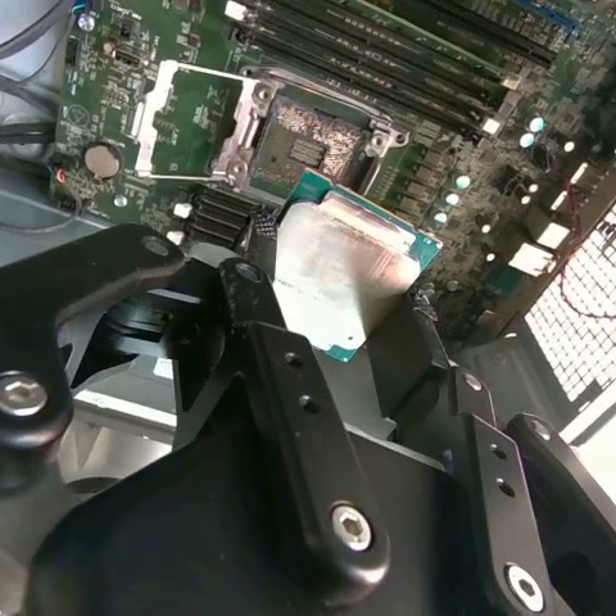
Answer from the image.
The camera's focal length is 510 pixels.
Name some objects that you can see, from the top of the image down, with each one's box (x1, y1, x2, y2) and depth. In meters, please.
black RAM module slot: [252, 0, 504, 105], 0.274 m
black RAM module slot: [389, 0, 556, 68], 0.259 m
black RAM module slot: [254, 13, 488, 123], 0.275 m
black RAM module slot: [249, 26, 480, 141], 0.275 m

